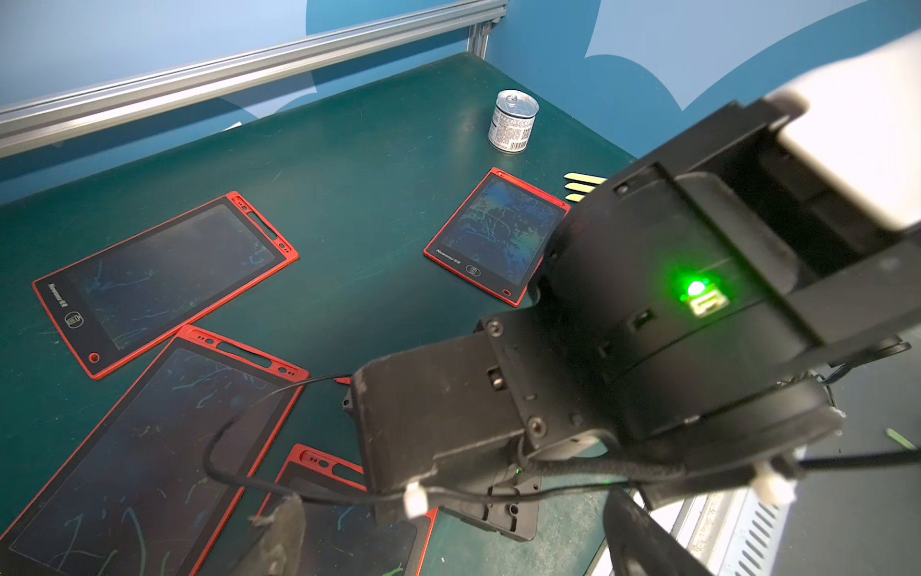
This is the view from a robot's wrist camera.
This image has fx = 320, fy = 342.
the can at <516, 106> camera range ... 52.8 centimeters
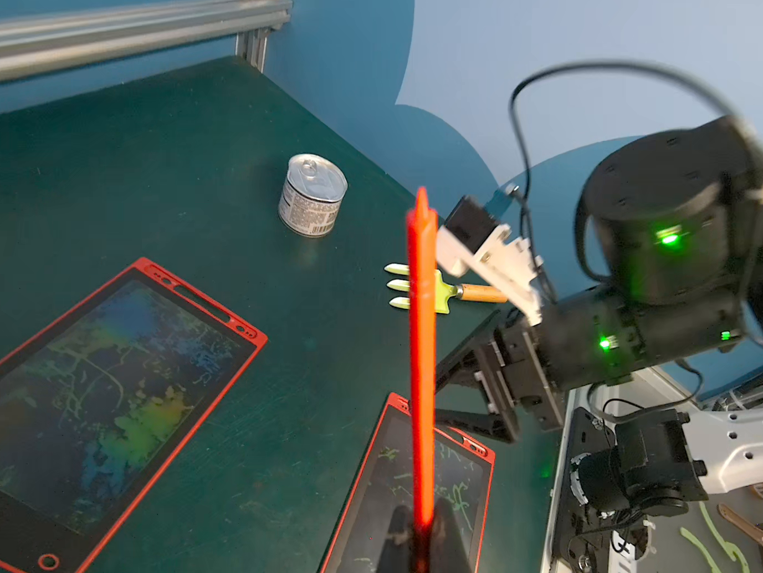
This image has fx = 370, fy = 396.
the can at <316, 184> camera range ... 44.4 centimeters
